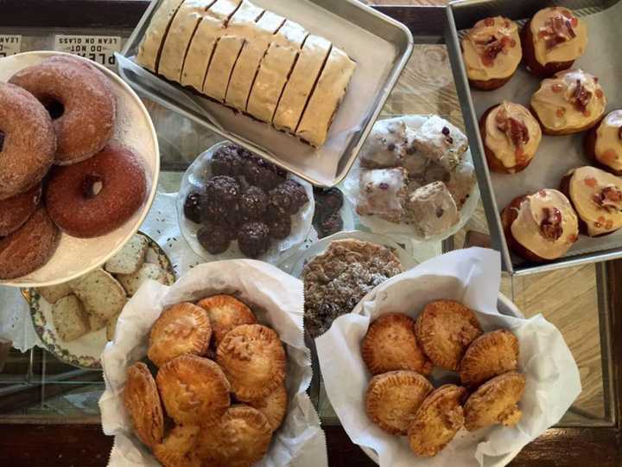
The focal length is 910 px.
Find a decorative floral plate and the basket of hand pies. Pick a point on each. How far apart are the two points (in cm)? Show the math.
Decorative floral plate: at (89, 341), depth ≈ 108.7 cm
Basket of hand pies: at (445, 367), depth ≈ 100.2 cm
Offset in the image plane ≈ 41.4 cm
Depth offset = 108.7 - 100.2 = 8.5 cm
Total distance = √(offset in the image plane² + depth offset²) = √(41.4² + 8.5²) = 42.3 cm
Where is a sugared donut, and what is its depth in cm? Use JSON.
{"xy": [72, 105], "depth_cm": 91.5}
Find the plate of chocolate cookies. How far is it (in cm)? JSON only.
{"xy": [243, 206], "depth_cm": 109.2}
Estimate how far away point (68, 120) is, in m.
0.908
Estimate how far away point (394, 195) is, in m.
1.113
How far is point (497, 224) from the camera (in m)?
1.100
